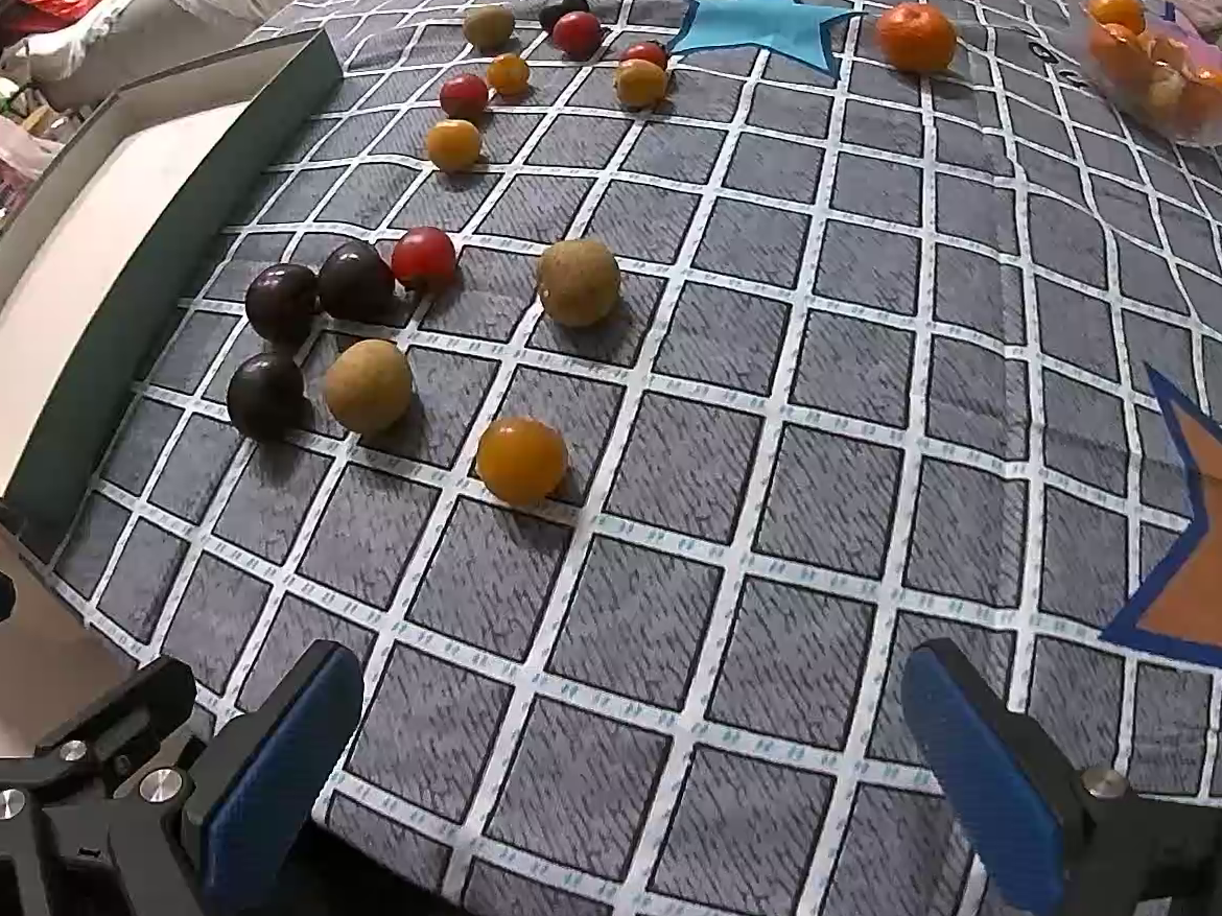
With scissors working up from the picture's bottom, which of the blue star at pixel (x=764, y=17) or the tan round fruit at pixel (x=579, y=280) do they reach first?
The tan round fruit.

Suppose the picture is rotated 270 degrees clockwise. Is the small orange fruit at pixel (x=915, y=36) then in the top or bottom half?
Top.

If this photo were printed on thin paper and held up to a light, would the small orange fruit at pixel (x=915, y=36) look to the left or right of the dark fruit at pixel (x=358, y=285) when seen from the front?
Right.

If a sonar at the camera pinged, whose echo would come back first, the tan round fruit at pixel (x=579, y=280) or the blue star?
The tan round fruit.

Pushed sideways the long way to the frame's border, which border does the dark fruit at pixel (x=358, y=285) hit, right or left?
Right.

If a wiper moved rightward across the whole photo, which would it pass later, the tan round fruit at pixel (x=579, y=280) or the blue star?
The blue star.

